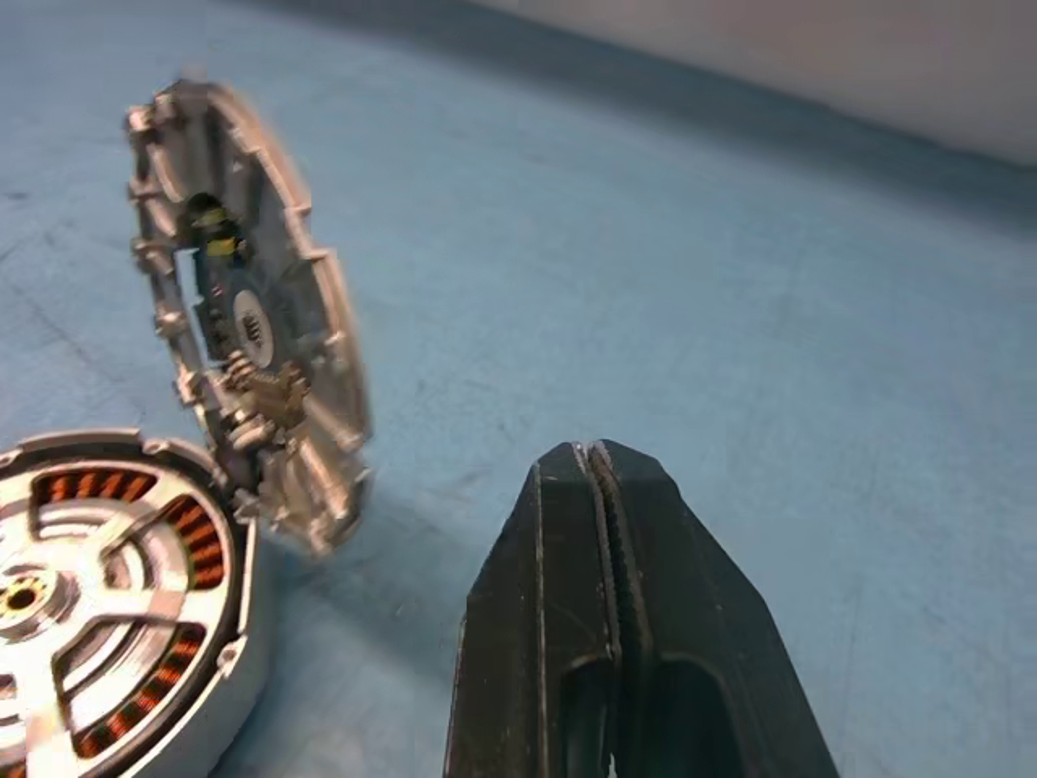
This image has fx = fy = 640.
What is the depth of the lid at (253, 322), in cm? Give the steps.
Actual span: about 9.6 cm
Endpoints: (188, 79), (316, 552)
Span in the image = sqrt((316 - 188)^2 + (552 - 79)^2) = 490 px
Depth = focal length * actual span / span in the image = 640 * 9.6 / 490 = 12.5 cm
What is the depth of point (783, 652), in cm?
6.3
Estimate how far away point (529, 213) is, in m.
0.325
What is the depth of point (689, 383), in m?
0.253
